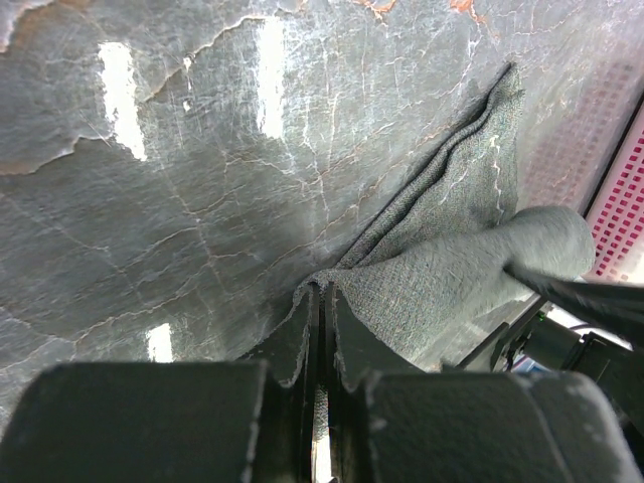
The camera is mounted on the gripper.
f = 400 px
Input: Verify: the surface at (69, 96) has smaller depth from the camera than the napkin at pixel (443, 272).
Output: Yes.
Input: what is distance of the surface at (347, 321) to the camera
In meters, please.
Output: 0.103 m.
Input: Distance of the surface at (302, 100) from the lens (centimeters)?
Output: 11.7 cm.
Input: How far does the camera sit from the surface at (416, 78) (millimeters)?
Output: 150 mm.
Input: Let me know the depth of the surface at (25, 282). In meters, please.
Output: 0.086 m.
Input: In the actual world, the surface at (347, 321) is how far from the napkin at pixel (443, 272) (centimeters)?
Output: 9.8 cm.
